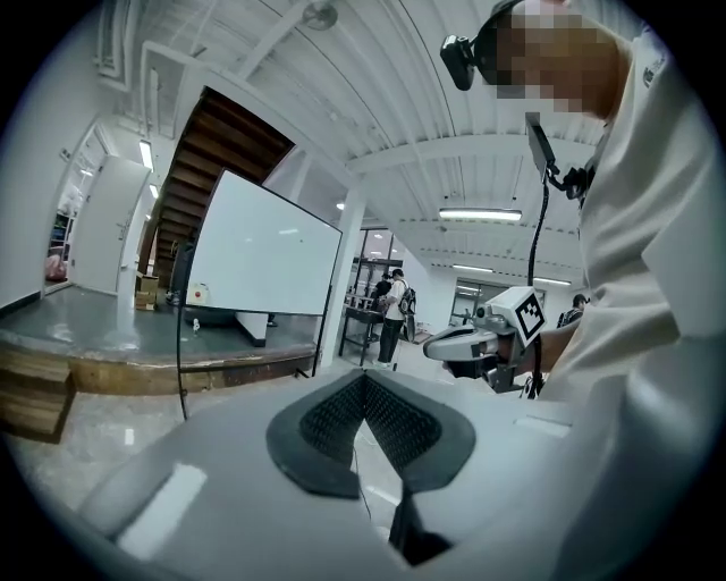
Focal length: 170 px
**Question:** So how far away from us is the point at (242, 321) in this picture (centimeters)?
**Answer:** Estimated at 193.3 cm.

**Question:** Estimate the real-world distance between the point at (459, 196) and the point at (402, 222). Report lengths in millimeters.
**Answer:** approx 1497 mm

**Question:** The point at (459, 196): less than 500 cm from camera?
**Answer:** yes

